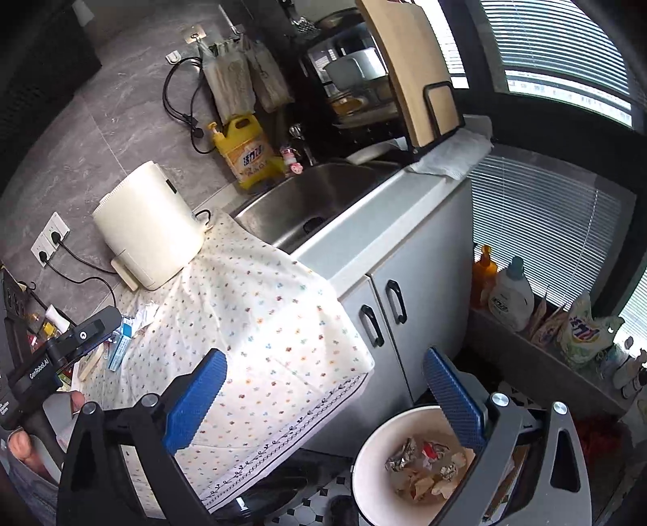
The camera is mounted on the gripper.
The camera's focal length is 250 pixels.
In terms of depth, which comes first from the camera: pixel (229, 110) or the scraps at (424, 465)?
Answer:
It's the scraps at (424, 465).
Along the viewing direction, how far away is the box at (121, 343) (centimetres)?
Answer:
I'd estimate 35.6 centimetres.
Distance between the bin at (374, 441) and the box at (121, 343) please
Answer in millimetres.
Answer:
roughly 504 millimetres
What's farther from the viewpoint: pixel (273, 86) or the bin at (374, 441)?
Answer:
That's pixel (273, 86).
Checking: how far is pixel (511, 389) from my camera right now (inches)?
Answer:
Depth: 29.5 inches.
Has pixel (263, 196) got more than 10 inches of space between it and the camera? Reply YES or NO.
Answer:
YES.
